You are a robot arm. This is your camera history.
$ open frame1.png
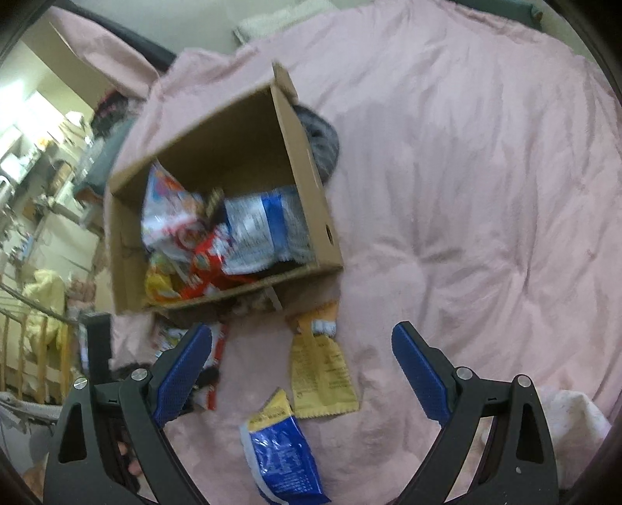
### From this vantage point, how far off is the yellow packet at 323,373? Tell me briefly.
Close to 181 mm.

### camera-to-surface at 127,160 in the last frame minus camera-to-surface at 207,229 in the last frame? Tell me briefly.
Depth difference is 237 mm.

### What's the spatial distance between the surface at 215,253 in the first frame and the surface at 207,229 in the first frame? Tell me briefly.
I'd say 45 mm.

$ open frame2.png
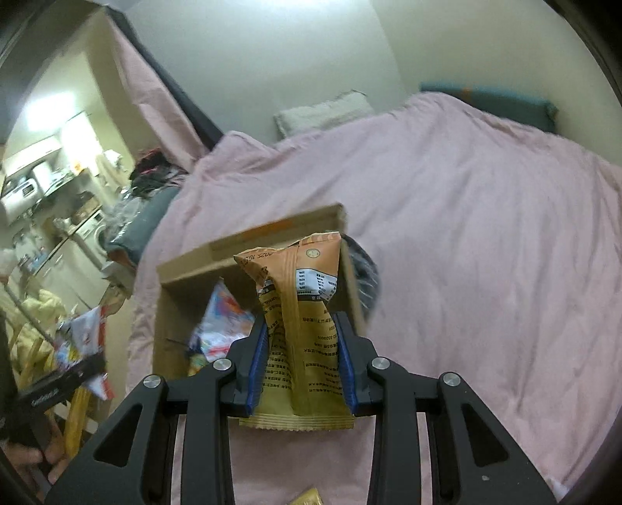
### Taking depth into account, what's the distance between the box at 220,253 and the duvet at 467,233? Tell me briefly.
They're about 477 mm apart.

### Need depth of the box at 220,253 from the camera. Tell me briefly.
The box at 220,253 sits about 480 mm away.

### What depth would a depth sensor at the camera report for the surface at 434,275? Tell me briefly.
320 mm from the camera.

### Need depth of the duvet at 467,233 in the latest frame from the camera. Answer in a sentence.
The camera is 343 mm from the duvet at 467,233 in the latest frame.

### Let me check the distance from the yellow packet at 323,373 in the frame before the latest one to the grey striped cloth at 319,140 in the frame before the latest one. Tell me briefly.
Straight line: 262 mm.

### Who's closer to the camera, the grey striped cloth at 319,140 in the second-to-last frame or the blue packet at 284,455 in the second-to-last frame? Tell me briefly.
Pretty sure it's the blue packet.

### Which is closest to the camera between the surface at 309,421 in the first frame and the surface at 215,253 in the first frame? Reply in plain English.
The surface at 309,421 in the first frame, by the look of it.

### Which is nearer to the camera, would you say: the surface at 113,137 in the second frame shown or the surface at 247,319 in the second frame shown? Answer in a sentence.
The surface at 247,319 in the second frame shown is nearer the lens.

